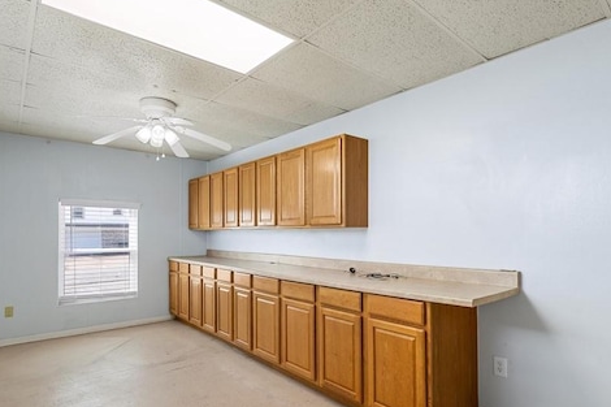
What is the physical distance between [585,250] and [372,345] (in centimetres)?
136

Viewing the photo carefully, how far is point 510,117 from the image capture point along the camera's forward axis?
8.05 ft

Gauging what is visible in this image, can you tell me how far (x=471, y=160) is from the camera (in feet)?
8.56

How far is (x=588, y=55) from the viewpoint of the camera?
2.16 m

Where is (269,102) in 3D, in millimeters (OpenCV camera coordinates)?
(-318, -879, 3289)

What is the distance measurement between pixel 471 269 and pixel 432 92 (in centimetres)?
136

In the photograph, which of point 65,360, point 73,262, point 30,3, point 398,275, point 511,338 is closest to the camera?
point 30,3

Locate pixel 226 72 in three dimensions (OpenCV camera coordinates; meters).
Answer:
(-0.57, -0.94, 2.71)

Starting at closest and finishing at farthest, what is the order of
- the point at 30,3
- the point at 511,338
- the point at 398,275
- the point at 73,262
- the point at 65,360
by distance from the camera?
the point at 30,3 < the point at 511,338 < the point at 398,275 < the point at 65,360 < the point at 73,262

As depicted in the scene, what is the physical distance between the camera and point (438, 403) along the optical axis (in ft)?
6.74

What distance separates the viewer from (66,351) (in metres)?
3.76

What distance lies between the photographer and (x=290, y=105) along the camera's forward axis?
3387mm

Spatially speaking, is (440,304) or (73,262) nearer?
(440,304)

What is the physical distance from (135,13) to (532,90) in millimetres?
2385

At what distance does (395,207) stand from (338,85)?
1.08 metres

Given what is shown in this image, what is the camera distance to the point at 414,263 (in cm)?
287

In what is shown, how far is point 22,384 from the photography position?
2920 mm

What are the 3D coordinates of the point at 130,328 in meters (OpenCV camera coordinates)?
(-2.34, 1.68, 4.73)

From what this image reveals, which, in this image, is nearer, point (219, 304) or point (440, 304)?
point (440, 304)

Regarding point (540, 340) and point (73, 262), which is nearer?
point (540, 340)

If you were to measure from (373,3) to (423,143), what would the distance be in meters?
1.26

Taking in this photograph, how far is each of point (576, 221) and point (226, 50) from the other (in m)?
2.38

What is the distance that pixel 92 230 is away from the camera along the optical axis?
186 inches
